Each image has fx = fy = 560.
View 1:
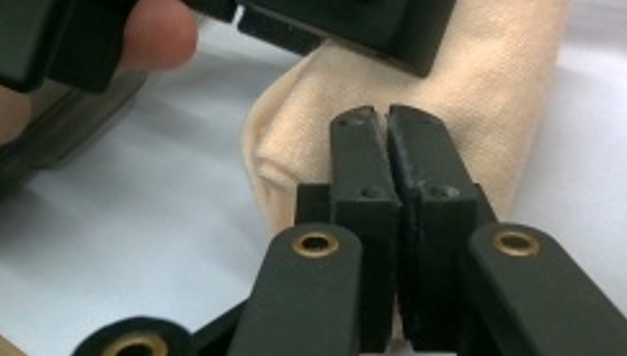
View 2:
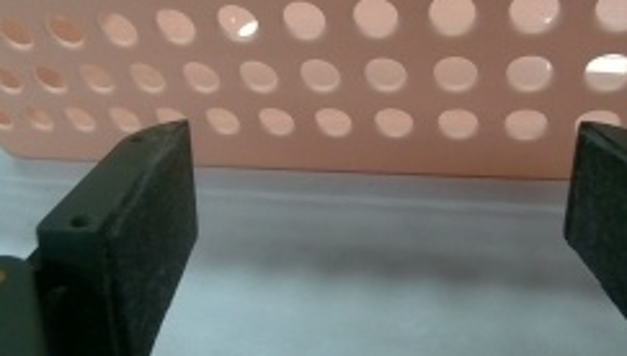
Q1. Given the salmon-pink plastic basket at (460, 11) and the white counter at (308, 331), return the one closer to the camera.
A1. the salmon-pink plastic basket

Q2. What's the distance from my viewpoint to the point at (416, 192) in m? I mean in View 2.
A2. It's 0.146 metres away.

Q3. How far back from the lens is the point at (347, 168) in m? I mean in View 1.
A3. 0.079 metres from the camera.

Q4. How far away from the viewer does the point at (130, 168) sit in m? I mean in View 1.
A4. Looks like 0.156 metres.

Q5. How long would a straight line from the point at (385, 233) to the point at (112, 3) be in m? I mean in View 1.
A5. Straight line: 0.094 metres.

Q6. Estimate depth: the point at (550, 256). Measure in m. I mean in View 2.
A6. Depth: 0.126 metres.

